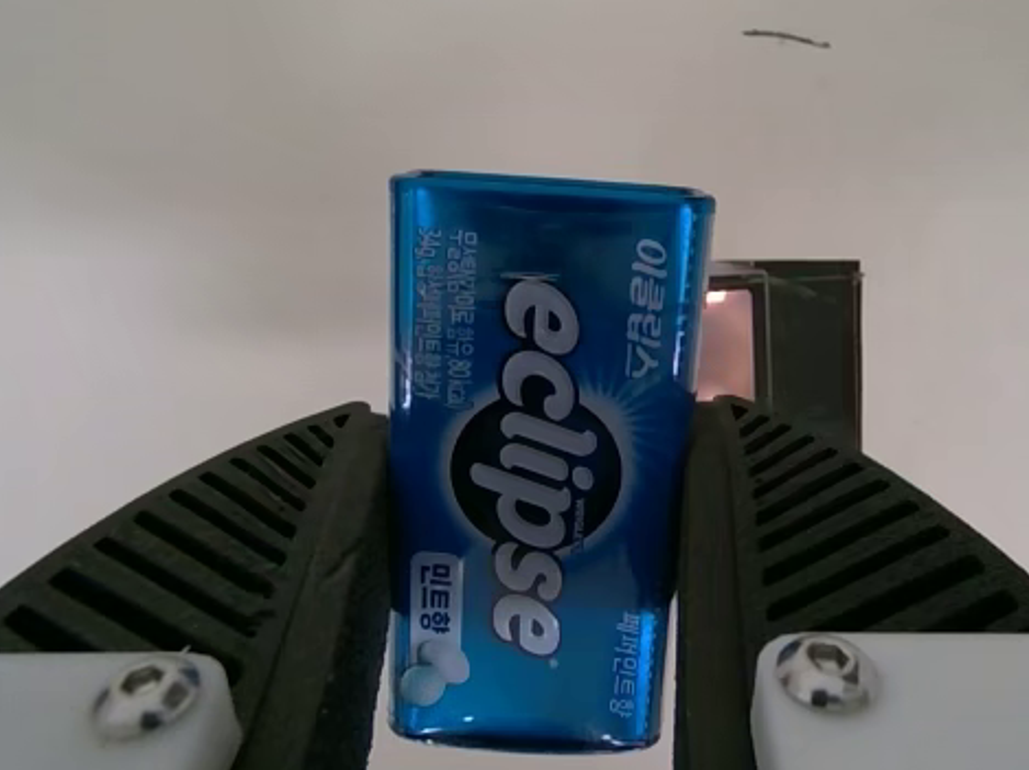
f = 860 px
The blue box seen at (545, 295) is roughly 0.037 meters across.
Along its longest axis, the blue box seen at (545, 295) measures 0.076 meters.
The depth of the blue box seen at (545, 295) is 0.105 meters.
